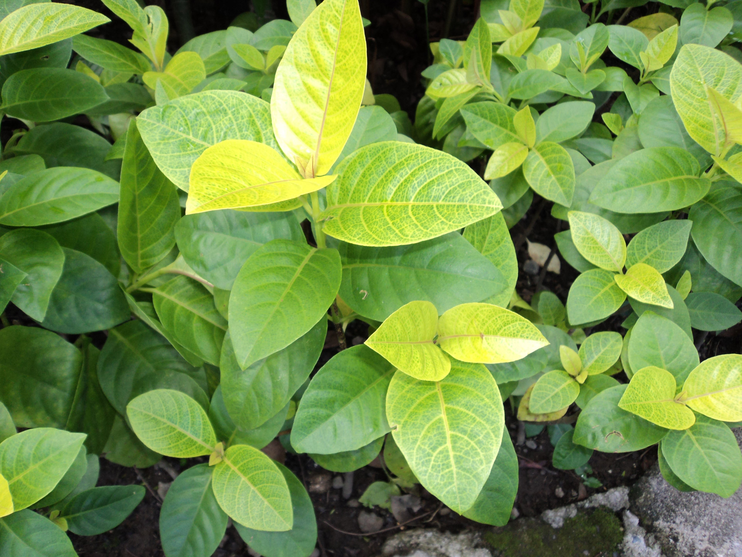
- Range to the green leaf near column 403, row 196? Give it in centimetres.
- 35.7 centimetres or so.
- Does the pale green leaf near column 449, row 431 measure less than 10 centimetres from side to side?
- yes
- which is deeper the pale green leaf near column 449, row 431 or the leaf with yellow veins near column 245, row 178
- It would be the pale green leaf.
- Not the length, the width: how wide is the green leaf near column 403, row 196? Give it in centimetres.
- I'd estimate 6.4 centimetres.
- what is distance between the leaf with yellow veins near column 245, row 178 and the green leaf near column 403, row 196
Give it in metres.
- Best guess: 0.100 metres.
